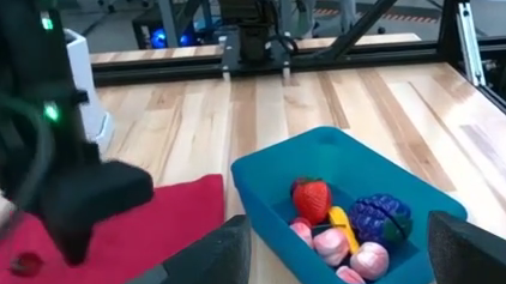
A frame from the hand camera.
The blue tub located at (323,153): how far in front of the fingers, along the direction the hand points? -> 31.3 centimetres.
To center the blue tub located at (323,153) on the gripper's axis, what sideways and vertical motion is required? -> 1.3 centimetres right, then 8.4 centimetres down.
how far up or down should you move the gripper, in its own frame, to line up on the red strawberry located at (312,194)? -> 10.5 centimetres down.
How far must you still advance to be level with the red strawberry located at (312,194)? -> 25.0 centimetres.
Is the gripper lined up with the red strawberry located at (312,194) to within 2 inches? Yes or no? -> No.
